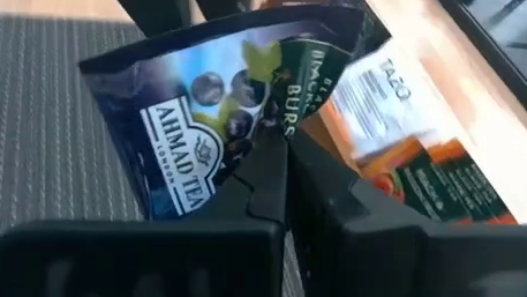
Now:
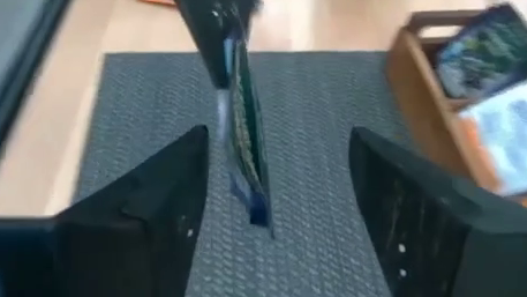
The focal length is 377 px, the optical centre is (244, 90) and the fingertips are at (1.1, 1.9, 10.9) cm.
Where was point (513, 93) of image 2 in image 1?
[361, 64]
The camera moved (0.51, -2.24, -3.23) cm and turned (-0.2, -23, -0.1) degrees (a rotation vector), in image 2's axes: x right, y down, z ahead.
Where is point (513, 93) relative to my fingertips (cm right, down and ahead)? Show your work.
Same point in image 1: (361, 64)
Lens distortion: too large to triangulate
Depth by eye ≈ 25.9 cm
Right of the camera ≈ 18.8 cm
Down from the camera ≈ 0.2 cm
Offset = (right, down, depth) - fingertips = (18.8, 0.2, 25.9) - (1.1, 1.9, 10.9) = (17.7, -1.7, 15.0) cm
Between the fingers? no
